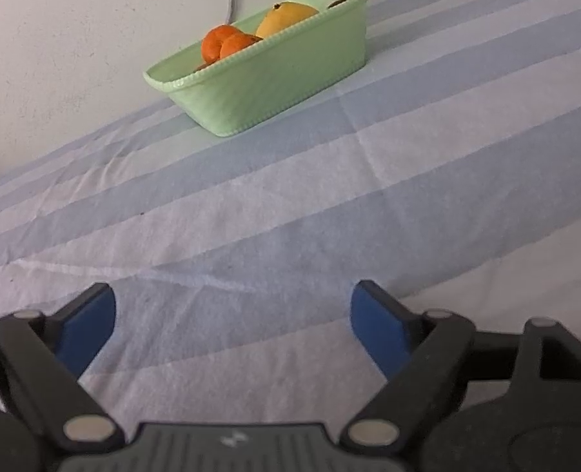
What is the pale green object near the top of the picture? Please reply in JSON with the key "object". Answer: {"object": "basket"}
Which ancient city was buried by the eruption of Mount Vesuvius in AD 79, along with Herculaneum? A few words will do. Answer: Pompeii
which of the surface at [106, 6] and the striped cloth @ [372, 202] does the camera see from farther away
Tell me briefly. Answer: I think the surface at [106, 6].
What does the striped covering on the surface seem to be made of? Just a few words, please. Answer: Woven fabric
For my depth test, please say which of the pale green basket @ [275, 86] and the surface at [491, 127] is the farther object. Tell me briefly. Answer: The pale green basket @ [275, 86], I'd say.
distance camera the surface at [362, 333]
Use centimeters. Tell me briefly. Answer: About 12.9 cm from the camera.
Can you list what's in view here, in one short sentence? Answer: A container holding some orange and yellow fruit-like items sits on a striped cloth by a pale wall, with a dark gripper in front.
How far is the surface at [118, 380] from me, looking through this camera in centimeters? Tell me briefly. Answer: Close to 17.6 cm.
